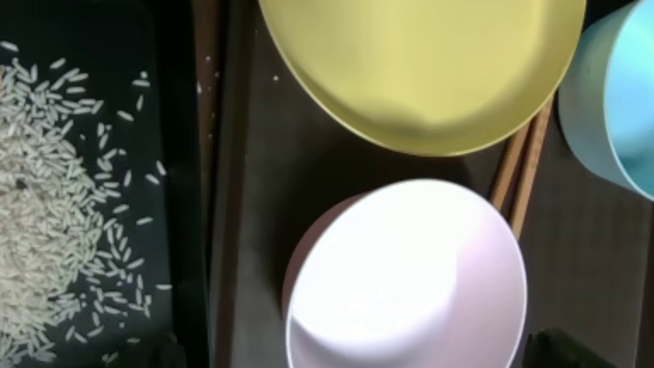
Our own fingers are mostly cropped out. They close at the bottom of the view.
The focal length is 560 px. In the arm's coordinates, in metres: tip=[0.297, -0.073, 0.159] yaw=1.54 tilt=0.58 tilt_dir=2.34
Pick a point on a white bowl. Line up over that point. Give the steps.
White bowl: pixel (406, 292)
Spot straight below the gripper: (201, 227)
Error right in the image ≈ 0.105 m
Error up in the image ≈ -0.042 m
Image right, in the arm's axes = (cos(yaw), sin(yaw)) = (cos(1.54), sin(1.54)) = (0.031, 1.000)
Image up, in the arm's axes = (-sin(yaw), cos(yaw)) = (-1.000, 0.031)
Move = error right * image right + error up * image up = 0.105 * (0.031, 1.000) + (-0.042) * (-1.000, 0.031) = (0.045, 0.104) m
Target = tip + move = (0.297, -0.073) + (0.045, 0.104) = (0.342, 0.031) m
Length of the move = sqrt(0.045^2 + 0.104^2) = 0.113 m
Lined up before the move (within 0.02 m)? 0.113 >= 0.02, so no
